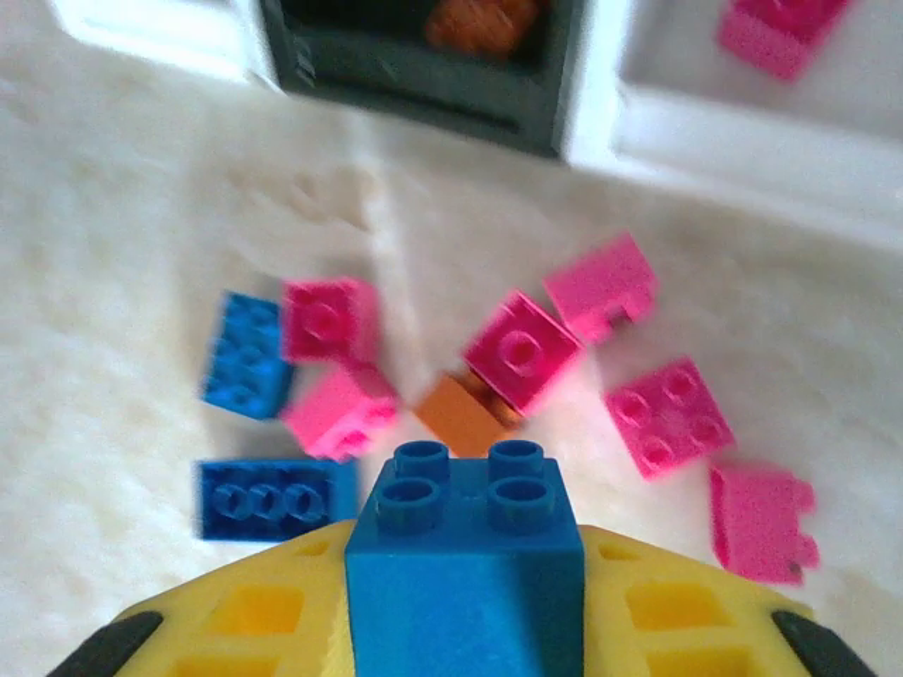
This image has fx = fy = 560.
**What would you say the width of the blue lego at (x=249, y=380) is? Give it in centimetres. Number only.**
3.4

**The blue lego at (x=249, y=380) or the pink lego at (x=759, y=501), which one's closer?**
pink lego

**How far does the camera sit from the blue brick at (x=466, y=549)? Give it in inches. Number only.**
2.7

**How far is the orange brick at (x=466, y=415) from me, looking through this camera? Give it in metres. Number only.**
0.186

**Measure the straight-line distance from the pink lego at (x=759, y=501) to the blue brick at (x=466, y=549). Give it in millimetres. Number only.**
130

